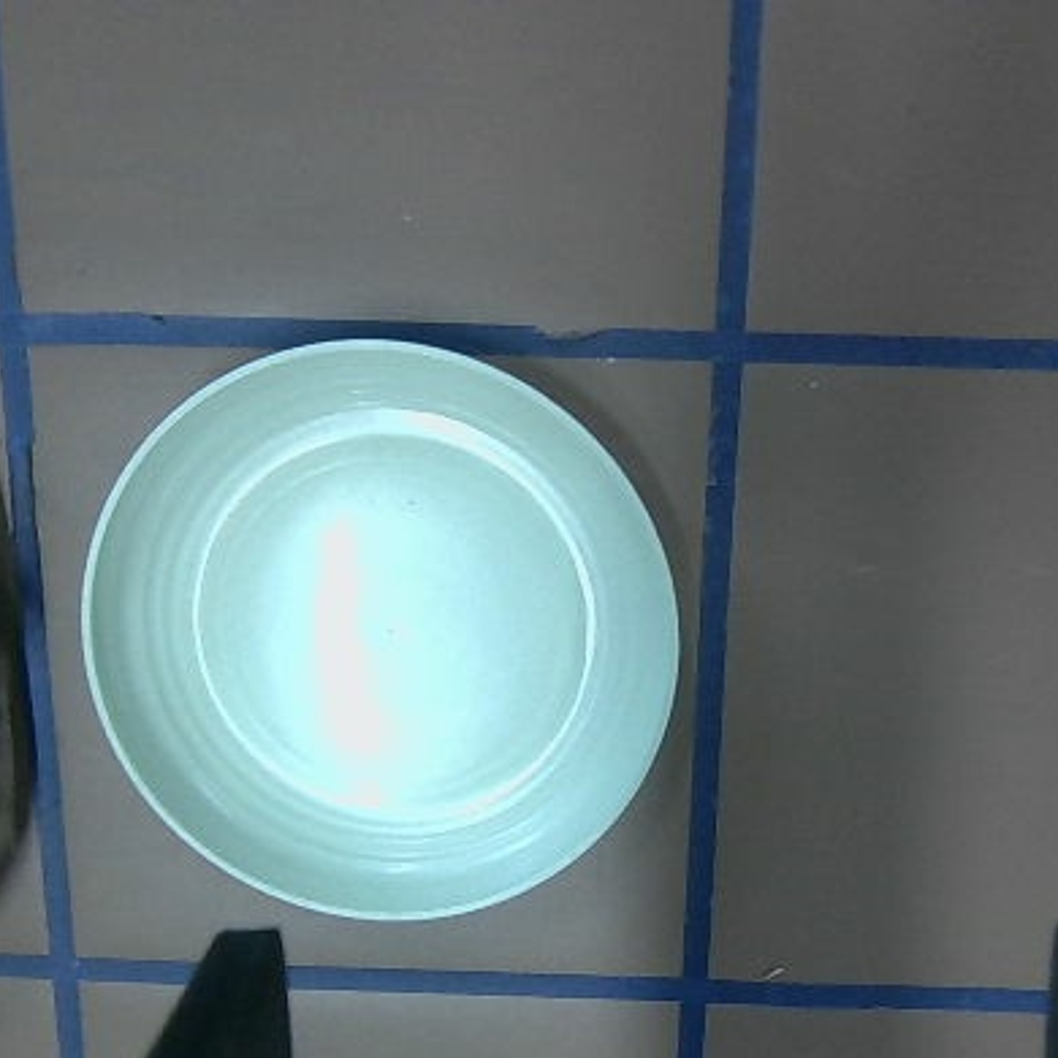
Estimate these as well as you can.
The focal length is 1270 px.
| the plate seen at (381, 625) measured width | 0.20 m |
